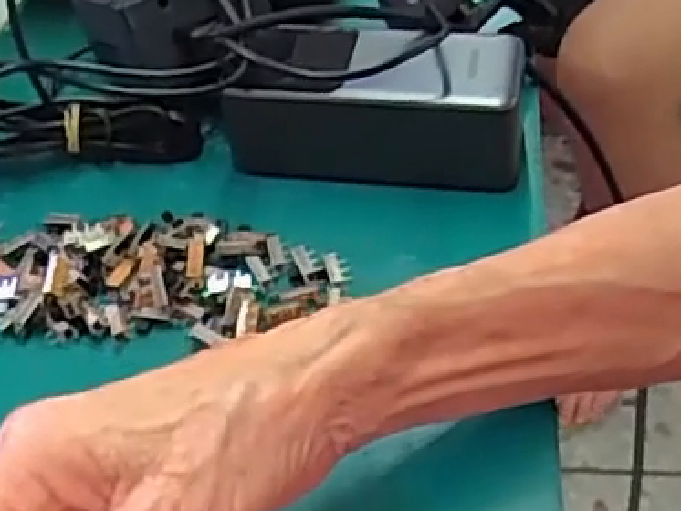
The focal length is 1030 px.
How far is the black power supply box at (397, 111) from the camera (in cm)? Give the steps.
Opposite edges: (220, 101), (521, 116)
True span ≈ 13.4 cm
Span in the image = √((521 - 220)² + (116 - 101)²) = 301 px
Depth = focal length × true span / span in the image = 1030 × 13.4 / 301 = 45.9 cm
